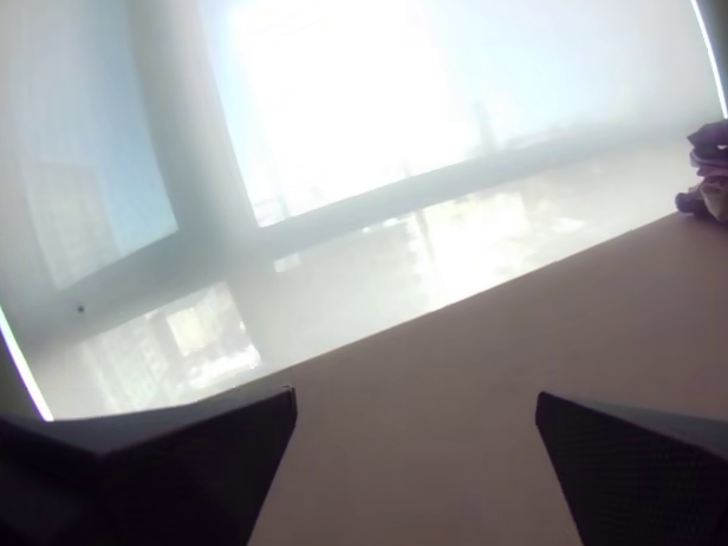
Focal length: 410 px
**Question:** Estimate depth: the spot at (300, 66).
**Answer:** 63.7 cm.

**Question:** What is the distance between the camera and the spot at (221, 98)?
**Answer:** 62.8 cm.

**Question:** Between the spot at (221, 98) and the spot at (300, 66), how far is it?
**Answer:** 14.5 cm.

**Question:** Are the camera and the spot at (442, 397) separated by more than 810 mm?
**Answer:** No.

